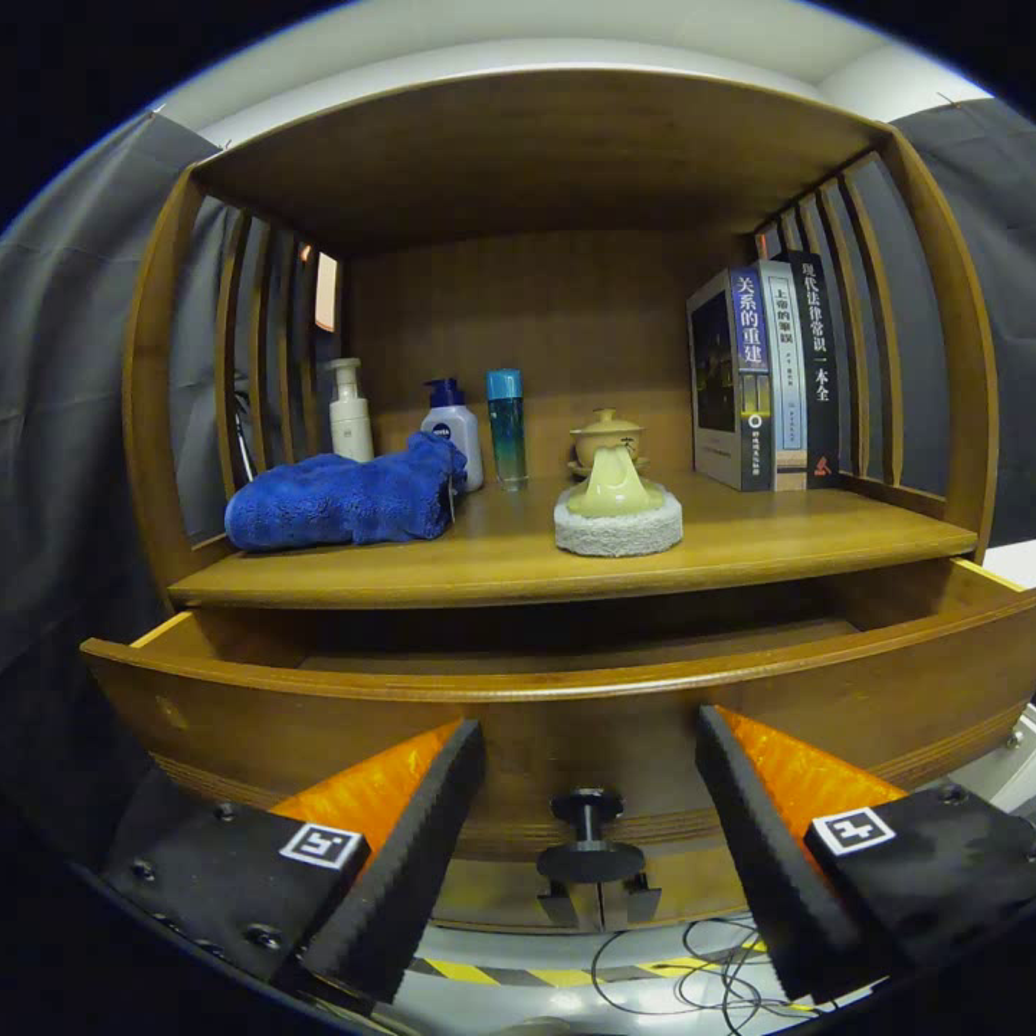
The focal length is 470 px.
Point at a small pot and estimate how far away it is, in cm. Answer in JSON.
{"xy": [605, 433], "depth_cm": 48.4}
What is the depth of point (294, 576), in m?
0.253
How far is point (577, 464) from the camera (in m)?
0.543
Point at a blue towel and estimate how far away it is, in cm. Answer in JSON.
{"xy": [330, 498], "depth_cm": 28.4}
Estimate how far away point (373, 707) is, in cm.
14.1
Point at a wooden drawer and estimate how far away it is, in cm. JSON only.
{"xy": [887, 659], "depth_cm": 14.5}
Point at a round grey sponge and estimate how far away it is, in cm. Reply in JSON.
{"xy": [636, 534], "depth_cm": 25.5}
